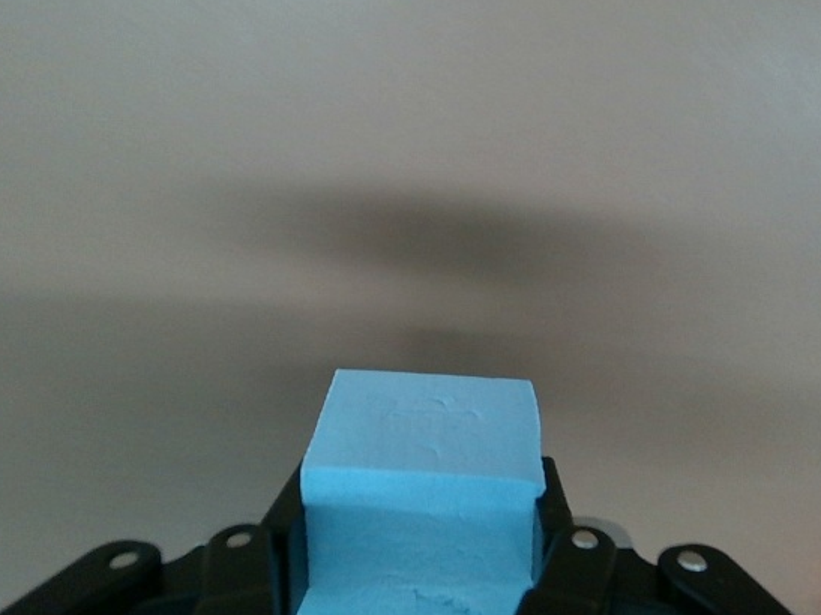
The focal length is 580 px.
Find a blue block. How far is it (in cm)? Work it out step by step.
Pixel: (421, 477)
Edge pixels: (302, 494), (536, 497)
Apparent size = sqrt((536 - 302)**2 + (497 - 494)**2) = 234 px
Real size ~ 5.3 cm
Depth = focal length * real size / apparent size = 580 * 5.3 / 234 = 13.1 cm
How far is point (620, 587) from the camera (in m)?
0.105
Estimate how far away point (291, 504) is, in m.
0.132
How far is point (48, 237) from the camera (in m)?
0.251
